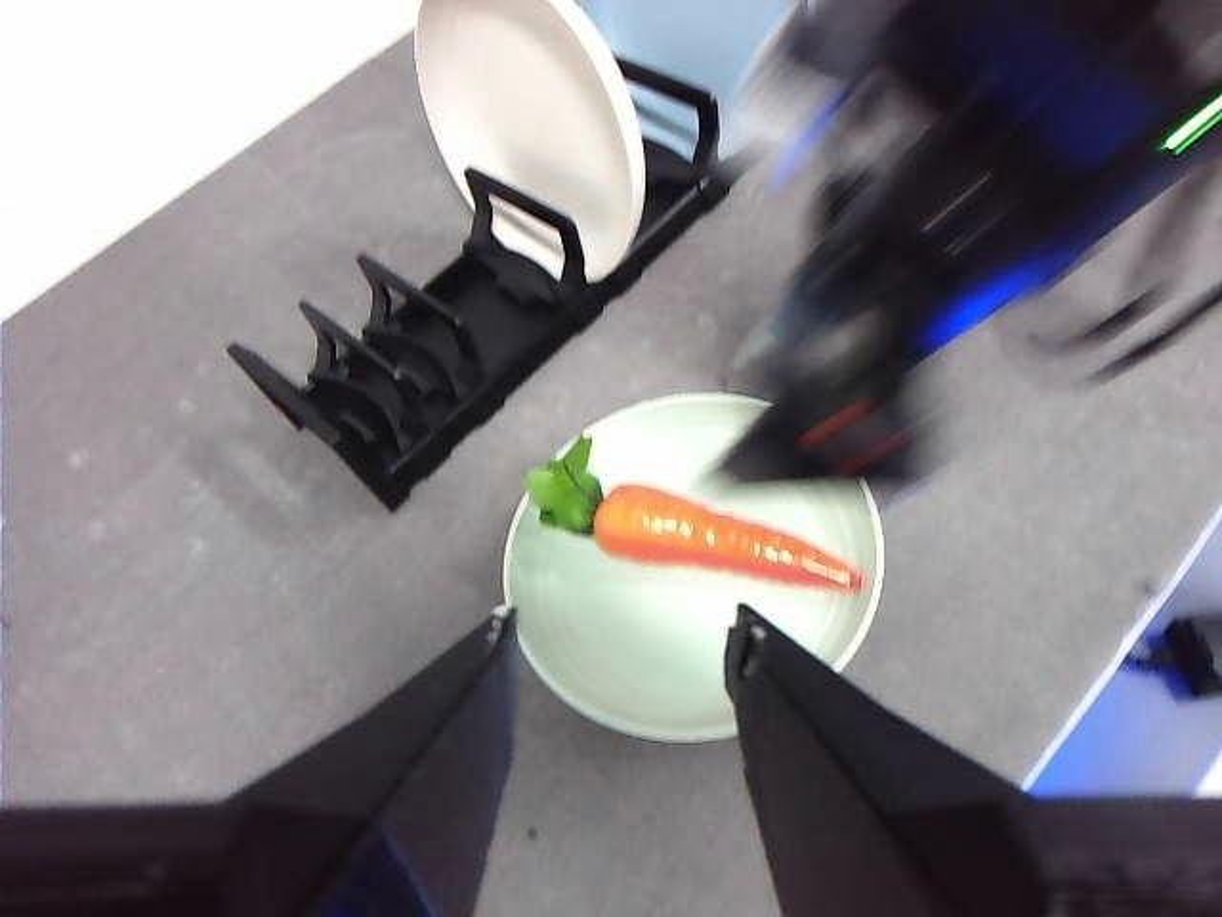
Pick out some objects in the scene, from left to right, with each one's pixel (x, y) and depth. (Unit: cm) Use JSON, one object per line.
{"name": "black dish rack", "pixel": [430, 363], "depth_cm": 57.4}
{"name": "white plate", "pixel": [527, 94], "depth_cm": 55.1}
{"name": "orange toy carrot", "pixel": [632, 522], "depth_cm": 46.7}
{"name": "white plate", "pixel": [634, 648], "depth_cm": 46.2}

